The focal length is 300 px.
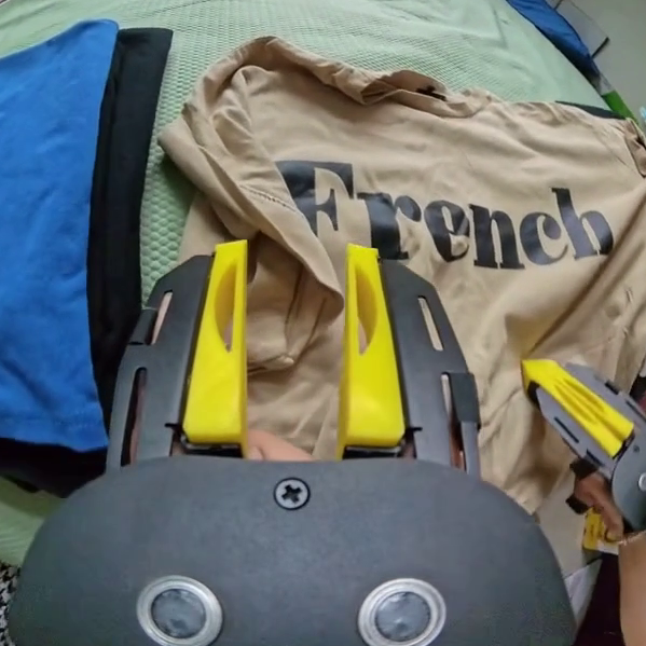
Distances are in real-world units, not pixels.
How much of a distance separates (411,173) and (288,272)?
15.9 centimetres

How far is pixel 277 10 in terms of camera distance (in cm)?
26.5

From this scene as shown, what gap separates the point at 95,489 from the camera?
0.047m

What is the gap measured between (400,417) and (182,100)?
0.300m

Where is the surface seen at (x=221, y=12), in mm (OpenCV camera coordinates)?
(-127, -396, 238)

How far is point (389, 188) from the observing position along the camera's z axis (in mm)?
244

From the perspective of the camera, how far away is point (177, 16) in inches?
8.66

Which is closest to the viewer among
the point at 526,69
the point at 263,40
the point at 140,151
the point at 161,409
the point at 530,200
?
the point at 161,409

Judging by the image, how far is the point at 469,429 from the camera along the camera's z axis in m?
0.072

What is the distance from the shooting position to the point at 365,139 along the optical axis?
0.248m

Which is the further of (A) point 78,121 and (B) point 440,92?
(B) point 440,92

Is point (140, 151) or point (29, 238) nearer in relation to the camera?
point (29, 238)

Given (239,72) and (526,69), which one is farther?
(526,69)

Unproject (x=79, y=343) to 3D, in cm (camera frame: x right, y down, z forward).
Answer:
(-11.2, 1.5, 11.3)

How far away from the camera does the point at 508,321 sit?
0.253 m

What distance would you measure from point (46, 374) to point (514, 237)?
38.3cm

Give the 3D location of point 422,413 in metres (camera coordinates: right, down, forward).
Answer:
(0.025, 0.023, 0.074)

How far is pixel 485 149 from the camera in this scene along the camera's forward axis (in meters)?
0.290

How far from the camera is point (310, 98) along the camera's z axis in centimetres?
24.1

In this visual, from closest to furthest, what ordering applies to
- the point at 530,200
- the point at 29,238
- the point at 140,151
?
the point at 29,238 → the point at 140,151 → the point at 530,200

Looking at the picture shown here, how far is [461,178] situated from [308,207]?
0.171 meters

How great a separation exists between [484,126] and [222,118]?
1.066ft

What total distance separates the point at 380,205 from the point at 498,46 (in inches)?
23.83
